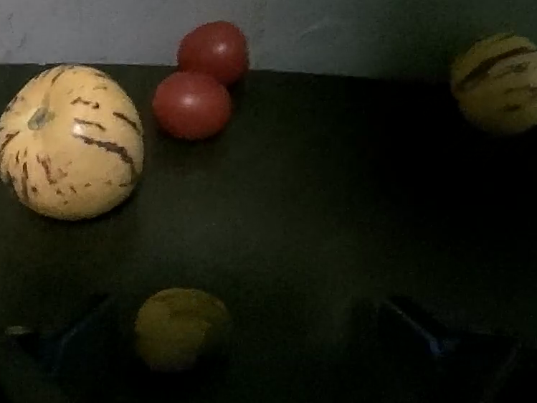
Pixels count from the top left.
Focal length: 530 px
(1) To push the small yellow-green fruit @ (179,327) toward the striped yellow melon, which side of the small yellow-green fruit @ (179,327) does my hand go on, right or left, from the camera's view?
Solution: Right.
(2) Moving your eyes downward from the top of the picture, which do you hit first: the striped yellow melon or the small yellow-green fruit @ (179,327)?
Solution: The striped yellow melon.
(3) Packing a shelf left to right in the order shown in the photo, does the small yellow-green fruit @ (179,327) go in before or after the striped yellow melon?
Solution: After.
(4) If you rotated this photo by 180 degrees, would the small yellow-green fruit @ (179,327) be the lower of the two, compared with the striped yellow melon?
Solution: No.
